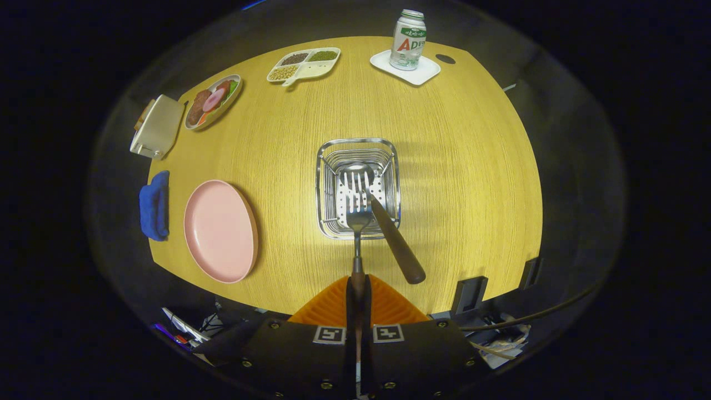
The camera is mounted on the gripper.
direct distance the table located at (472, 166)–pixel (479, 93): 9in
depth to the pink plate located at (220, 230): 11in
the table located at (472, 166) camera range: 10in
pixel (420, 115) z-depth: 11in
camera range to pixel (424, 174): 11in
